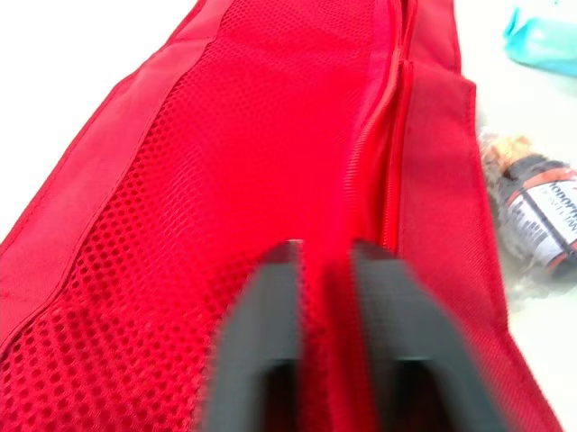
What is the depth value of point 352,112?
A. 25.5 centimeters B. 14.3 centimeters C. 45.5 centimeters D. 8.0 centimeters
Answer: B
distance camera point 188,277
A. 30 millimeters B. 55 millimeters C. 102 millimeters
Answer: C
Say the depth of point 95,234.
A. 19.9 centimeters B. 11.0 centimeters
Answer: B
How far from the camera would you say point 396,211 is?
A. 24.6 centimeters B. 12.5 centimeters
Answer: B
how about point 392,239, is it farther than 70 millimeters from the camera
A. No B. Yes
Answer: B
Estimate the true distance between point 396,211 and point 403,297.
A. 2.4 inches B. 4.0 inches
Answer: A
